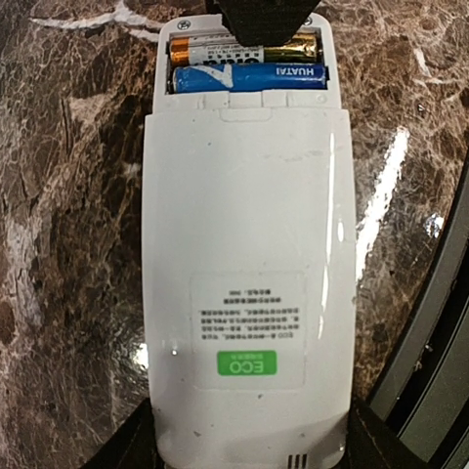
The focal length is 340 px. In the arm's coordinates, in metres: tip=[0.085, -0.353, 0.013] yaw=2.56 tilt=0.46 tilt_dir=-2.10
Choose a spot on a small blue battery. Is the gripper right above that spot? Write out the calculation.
Small blue battery: pixel (231, 77)
Spot straight below the gripper: (251, 413)
Error right in the image ~ -0.003 m
Error up in the image ~ 0.096 m
Image right, in the arm's axes = (cos(yaw), sin(yaw)) = (cos(2.56), sin(2.56)) = (-0.836, 0.549)
Image up, in the arm's axes = (-sin(yaw), cos(yaw)) = (-0.549, -0.836)
Move = error right * image right + error up * image up = -0.003 * (-0.836, 0.549) + 0.096 * (-0.549, -0.836) = (-0.050, -0.082) m
New position = tip + move = (0.085, -0.353) + (-0.050, -0.082) = (0.035, -0.435) m
Distance to move = sqrt((-0.050)**2 + (-0.082)**2) = 0.096 m
Lined up (within 0.02 m)? 0.096 >= 0.02, so no
